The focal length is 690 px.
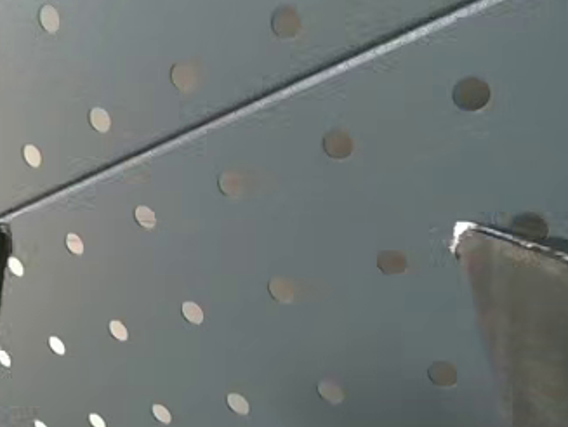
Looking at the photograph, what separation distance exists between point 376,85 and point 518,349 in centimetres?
5.7

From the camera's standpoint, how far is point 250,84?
0.461 ft

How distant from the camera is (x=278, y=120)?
0.140 meters

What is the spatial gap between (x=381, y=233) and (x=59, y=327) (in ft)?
0.314

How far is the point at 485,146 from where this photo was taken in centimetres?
12.8

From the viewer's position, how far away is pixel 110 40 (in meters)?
0.148

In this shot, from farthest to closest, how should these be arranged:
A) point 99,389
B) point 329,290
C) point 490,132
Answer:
point 99,389 → point 329,290 → point 490,132

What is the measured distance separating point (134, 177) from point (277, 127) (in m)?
0.039

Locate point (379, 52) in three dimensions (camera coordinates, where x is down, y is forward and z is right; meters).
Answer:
(-0.030, 0.128, 0.017)

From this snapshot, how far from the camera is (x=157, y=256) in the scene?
163 mm

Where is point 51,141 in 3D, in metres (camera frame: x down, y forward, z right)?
(-0.018, 0.164, -0.058)

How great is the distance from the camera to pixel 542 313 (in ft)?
0.291

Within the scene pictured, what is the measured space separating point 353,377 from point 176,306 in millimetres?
45

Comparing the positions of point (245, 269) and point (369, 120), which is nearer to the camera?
point (369, 120)

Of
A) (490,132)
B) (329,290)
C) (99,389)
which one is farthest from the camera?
(99,389)

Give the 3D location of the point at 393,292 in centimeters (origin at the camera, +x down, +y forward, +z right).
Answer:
(1.6, 14.3, 2.1)

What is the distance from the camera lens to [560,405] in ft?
0.281

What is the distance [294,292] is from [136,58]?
0.062 meters

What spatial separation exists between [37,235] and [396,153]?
0.320 feet

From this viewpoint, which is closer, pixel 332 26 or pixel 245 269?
pixel 332 26

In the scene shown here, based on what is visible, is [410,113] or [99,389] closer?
[410,113]

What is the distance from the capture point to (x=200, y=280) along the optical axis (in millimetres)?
161

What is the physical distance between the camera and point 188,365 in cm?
17.0
